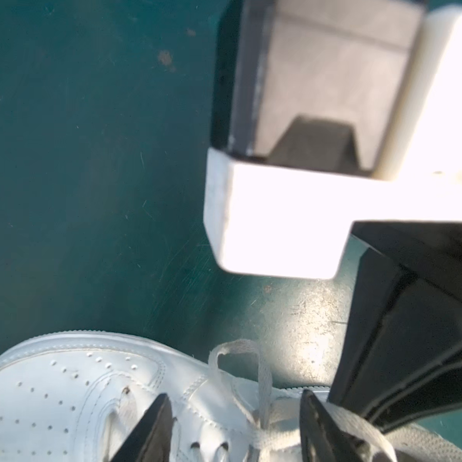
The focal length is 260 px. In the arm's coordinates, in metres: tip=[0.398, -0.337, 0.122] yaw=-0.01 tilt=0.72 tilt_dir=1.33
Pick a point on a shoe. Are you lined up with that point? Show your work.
Shoe: at (57, 401)
Going straight down, the gripper lands at: (209, 374)
Error right in the image ~ -0.076 m
Error up in the image ~ -0.009 m
Image right, in the arm's axes = (cos(yaw), sin(yaw)) = (cos(-0.01), sin(-0.01)) = (1.000, -0.010)
Image up, in the arm's axes = (-sin(yaw), cos(yaw)) = (0.010, 1.000)
Move = error right * image right + error up * image up = -0.076 * (1.000, -0.010) + (-0.009) * (0.010, 1.000) = (-0.076, -0.008) m
Target = tip + move = (0.398, -0.337) + (-0.076, -0.008) = (0.322, -0.345) m
Length of the move = sqrt((-0.076)**2 + (-0.008)**2) = 0.076 m
Lined up (within 0.02 m)? 0.076 >= 0.02, so no
